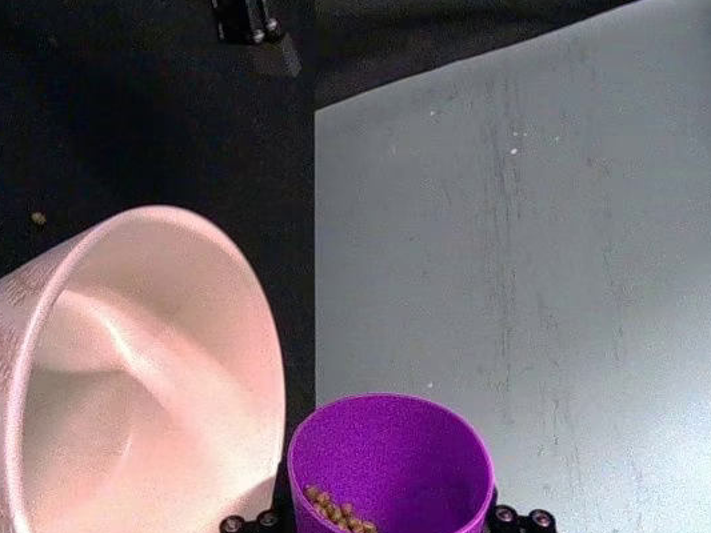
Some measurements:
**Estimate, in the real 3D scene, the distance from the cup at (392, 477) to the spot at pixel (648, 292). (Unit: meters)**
approx. 0.610m

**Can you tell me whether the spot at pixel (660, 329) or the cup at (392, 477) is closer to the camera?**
the cup at (392, 477)

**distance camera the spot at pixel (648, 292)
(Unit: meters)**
approx. 0.657m

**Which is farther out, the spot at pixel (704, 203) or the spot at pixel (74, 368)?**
the spot at pixel (704, 203)

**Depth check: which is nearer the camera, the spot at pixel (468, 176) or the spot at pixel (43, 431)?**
the spot at pixel (43, 431)

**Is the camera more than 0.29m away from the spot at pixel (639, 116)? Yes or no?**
yes

